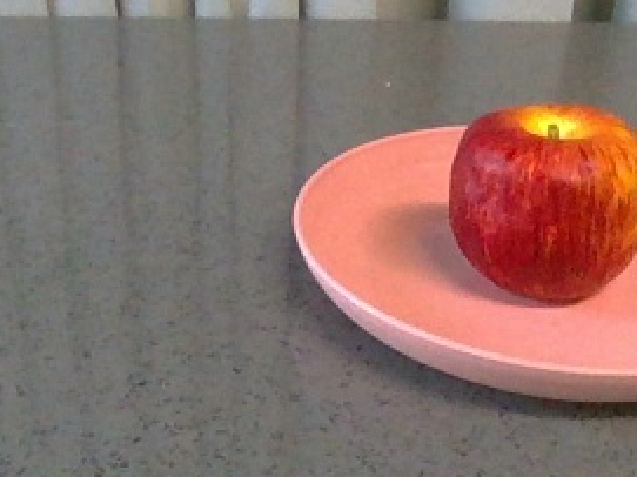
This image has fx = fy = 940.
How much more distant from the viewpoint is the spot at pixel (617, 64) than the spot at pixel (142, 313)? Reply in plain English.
Depth difference is 0.298 m.

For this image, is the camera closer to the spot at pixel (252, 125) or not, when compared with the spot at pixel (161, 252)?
no

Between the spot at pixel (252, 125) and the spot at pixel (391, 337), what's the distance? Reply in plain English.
About 0.250 m.

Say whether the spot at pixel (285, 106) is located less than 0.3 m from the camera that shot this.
no

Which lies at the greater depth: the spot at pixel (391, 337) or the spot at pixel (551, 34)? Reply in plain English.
It would be the spot at pixel (551, 34).

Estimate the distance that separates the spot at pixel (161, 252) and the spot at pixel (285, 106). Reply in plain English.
Around 0.191 m, point to point.

